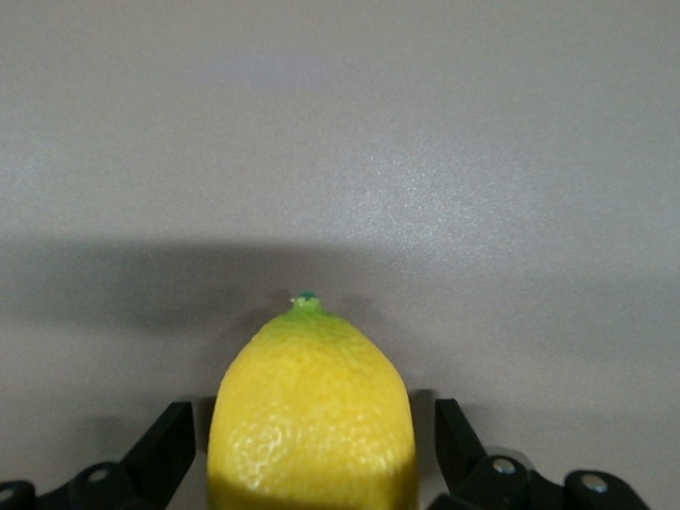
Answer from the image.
Query: I'd like the distance from the camera to the surface at 313,179. I need it in cm. Roughly is fine.
Result: 15cm
Query: Pick the farther one: the lemon at 310,419 or the surface at 498,37.
Result: the surface at 498,37
Query: Let me know the depth of the surface at 252,369. I need it in cm. Roughly is fine.
Result: 11cm
Query: If I'm looking through this camera, how far away is the surface at 301,27 in cm? Roughly is fine.
Result: 15cm
Query: How far away from the viewer does the surface at 604,440 sit in cm? Roughly is fine.
Result: 15cm
Query: From this vantage point, how far off is the surface at 114,249 in cm? Roughly is fine.
Result: 15cm
Query: Can you tell how far the surface at 142,432 is from the camera in cm? Roughly is fine.
Result: 15cm
Query: Based on this photo, what's the distance between the surface at 114,249 and the lemon at 310,419 in cm? Roughly is fine.
Result: 10cm
